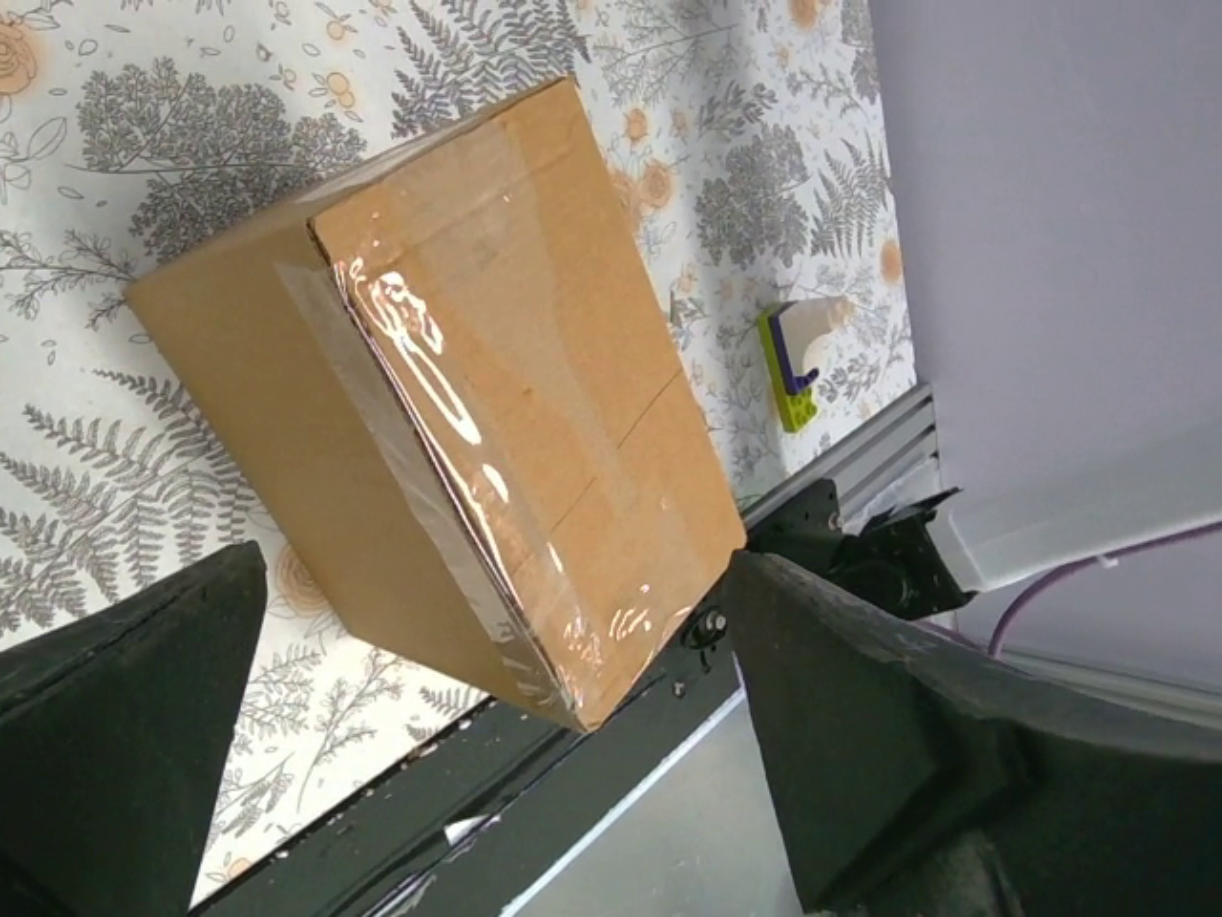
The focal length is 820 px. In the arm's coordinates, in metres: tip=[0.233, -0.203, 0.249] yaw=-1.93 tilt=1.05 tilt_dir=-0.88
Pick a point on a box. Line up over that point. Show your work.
Box: pixel (413, 335)
Going straight down, the gripper lands at: (119, 503)
Offset right in the picture ≈ 0.034 m
Offset up in the picture ≈ 0.054 m
Picture right, in the arm's axes = (cos(yaw), sin(yaw)) = (cos(-1.93), sin(-1.93)) = (-0.352, -0.936)
Picture up, in the arm's axes = (-sin(yaw), cos(yaw)) = (0.936, -0.352)
Move = offset right × picture right + offset up × picture up = 0.034 × (-0.352, -0.936) + 0.054 × (0.936, -0.352) = (0.039, -0.051) m
New position = tip + move = (0.233, -0.203) + (0.039, -0.051) = (0.272, -0.254) m
Distance to move = √(0.039² + (-0.051)²) = 0.064 m
Lined up before moving (within 0.02 m)? 0.064 ≥ 0.02, so no
